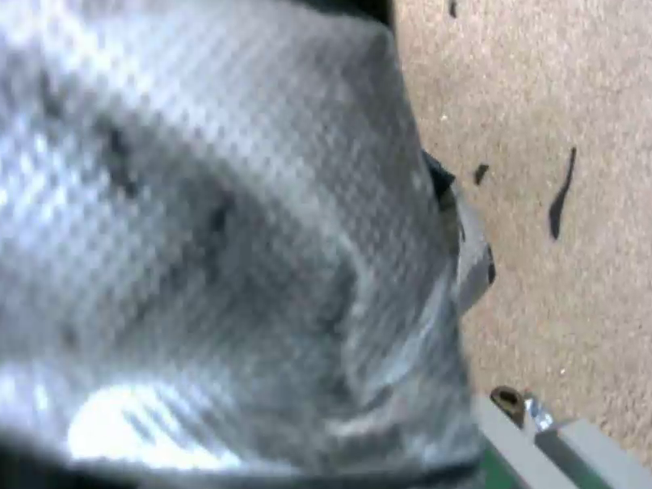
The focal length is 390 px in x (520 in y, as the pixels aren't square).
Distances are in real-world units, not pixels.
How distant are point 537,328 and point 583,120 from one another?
13.3cm

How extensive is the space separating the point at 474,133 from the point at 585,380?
17.4cm

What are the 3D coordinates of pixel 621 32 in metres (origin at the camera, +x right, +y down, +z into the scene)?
(0.240, -0.129, 0.318)

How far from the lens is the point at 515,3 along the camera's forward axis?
13.69 inches

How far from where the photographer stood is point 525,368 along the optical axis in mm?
311

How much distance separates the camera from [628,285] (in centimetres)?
29.5

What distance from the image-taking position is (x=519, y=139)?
33.4cm

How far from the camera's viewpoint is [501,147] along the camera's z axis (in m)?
0.34

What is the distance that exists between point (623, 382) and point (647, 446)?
0.119 ft

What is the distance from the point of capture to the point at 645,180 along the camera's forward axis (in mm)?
300

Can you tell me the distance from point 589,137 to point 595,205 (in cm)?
4.3

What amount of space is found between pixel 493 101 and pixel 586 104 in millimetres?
71

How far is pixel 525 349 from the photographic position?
0.31 meters

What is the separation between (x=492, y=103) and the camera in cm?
34.4

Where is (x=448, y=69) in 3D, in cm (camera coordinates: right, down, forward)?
(11.1, -11.9, 35.9)

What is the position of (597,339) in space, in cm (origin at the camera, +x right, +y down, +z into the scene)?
(21.0, 5.5, 29.8)

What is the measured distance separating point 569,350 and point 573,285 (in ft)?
0.13

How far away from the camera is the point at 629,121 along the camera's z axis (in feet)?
1.01
